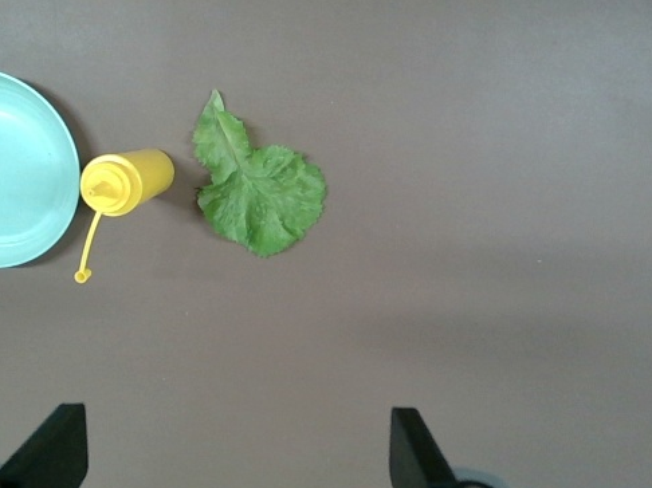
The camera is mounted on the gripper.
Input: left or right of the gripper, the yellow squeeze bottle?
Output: left
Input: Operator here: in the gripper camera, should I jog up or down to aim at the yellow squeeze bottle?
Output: up
